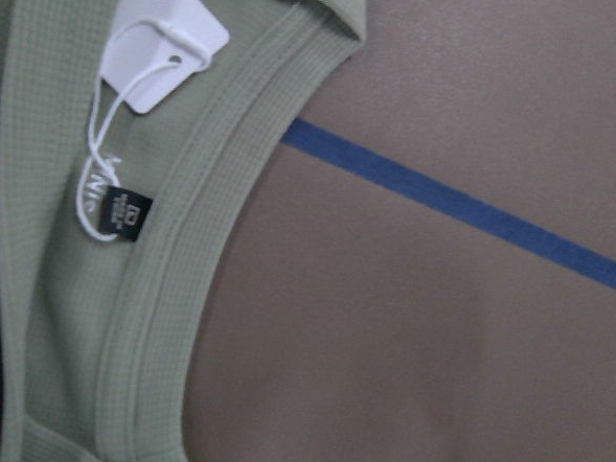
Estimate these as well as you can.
Calculate the distance from the white tag at column 164, row 39 to the point at column 492, row 327. Measure in millimetres. No need to be exact. Digits only.
=> 151
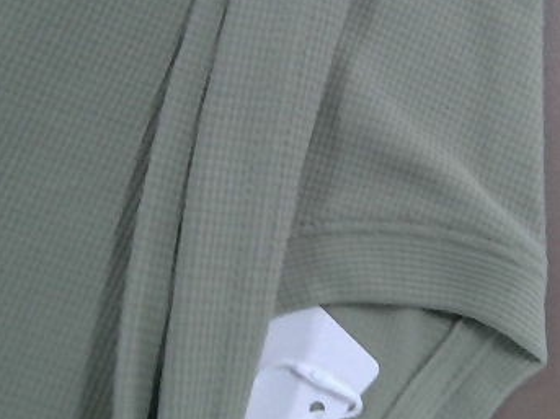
Calculate the distance from the white tag at column 306, row 387 to the point at column 110, row 15. Measure in millimetres. No need to be exact. Digits only.
=> 109
